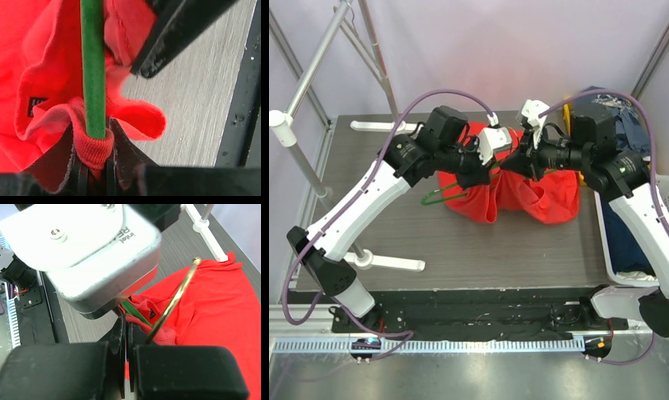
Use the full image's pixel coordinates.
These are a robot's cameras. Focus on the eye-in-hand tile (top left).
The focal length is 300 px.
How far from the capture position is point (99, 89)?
0.089 meters

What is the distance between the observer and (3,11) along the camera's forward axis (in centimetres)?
42.6

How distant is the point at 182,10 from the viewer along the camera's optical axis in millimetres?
61

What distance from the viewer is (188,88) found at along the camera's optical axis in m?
0.450

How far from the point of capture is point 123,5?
7.0cm

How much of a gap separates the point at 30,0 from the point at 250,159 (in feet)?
1.325

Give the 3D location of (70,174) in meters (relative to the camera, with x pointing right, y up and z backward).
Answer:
(-0.015, -0.020, -0.076)

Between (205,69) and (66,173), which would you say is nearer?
(66,173)

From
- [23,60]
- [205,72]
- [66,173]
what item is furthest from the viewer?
[205,72]

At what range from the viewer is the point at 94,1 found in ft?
0.262

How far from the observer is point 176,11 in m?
0.061

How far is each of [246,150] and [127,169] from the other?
16.56 inches

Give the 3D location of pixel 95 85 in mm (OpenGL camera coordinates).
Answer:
(-10, 4, -87)

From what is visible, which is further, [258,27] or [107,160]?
[258,27]

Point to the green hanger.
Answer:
(91,39)

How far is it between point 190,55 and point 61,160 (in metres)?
0.390

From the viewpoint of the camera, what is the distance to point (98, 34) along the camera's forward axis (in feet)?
0.271
